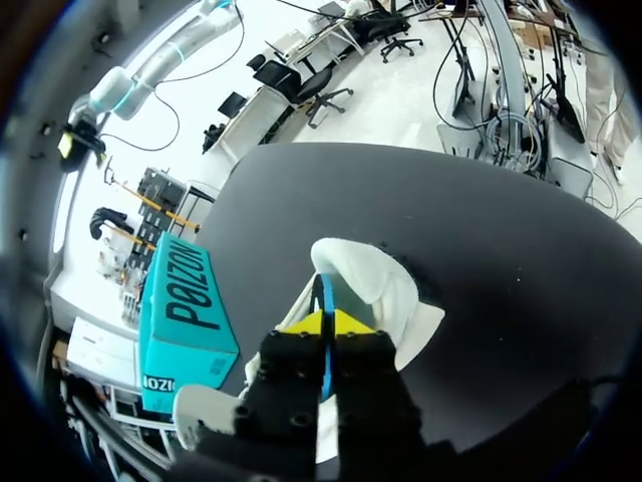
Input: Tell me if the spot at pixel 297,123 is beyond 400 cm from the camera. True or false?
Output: False
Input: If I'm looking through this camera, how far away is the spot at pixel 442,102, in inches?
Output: The spot at pixel 442,102 sits about 46.3 in away.
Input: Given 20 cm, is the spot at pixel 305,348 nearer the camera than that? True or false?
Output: True
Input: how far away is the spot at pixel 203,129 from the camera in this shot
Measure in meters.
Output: Depth: 2.217 m.
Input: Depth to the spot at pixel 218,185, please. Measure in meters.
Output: Roughly 2.638 m.
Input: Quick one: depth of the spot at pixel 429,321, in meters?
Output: Approximately 0.149 m.
